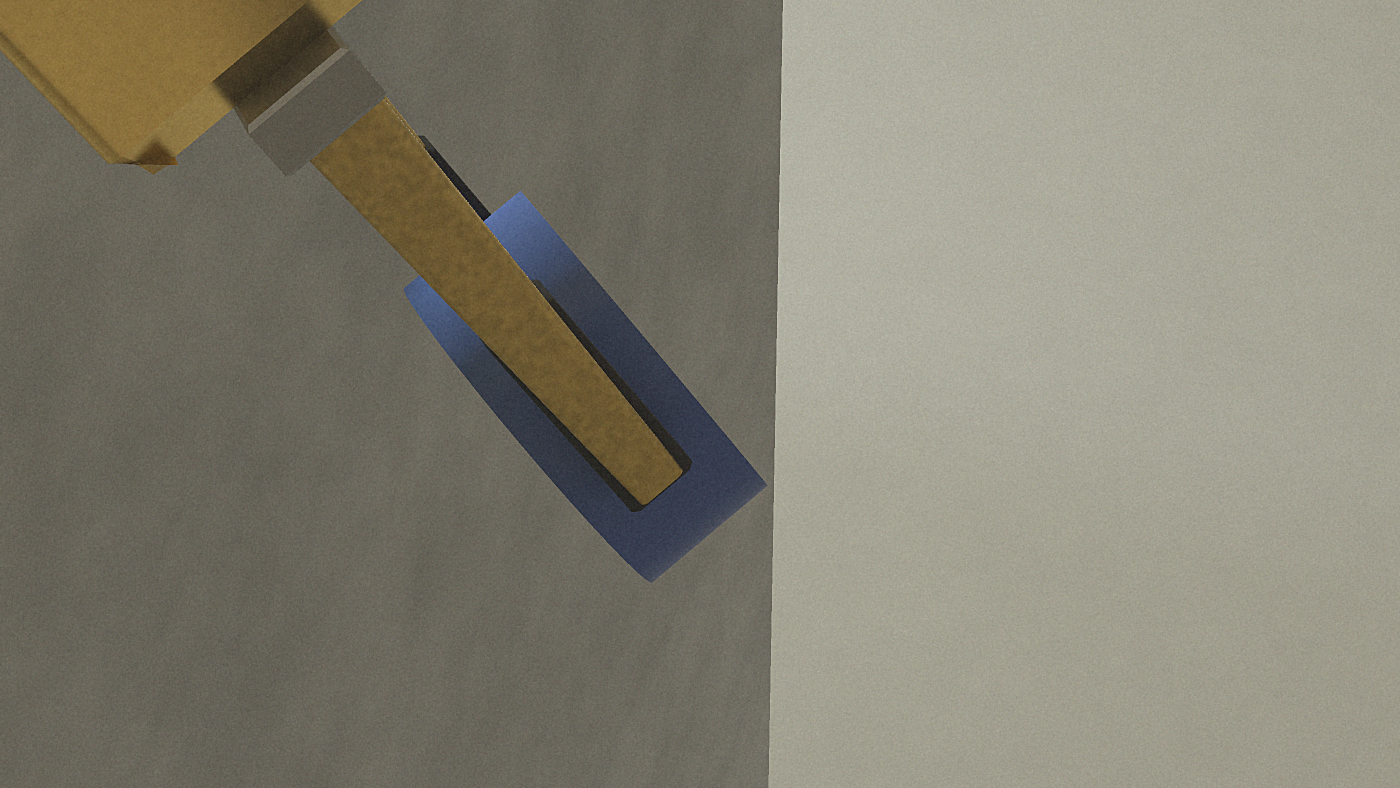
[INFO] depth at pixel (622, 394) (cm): 26.0
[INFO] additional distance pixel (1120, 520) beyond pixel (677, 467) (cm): 137.6
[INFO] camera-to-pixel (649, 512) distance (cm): 27.6
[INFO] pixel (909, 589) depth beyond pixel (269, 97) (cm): 139.1
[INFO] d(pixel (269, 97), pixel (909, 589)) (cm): 141.2
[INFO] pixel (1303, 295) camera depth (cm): 182.6
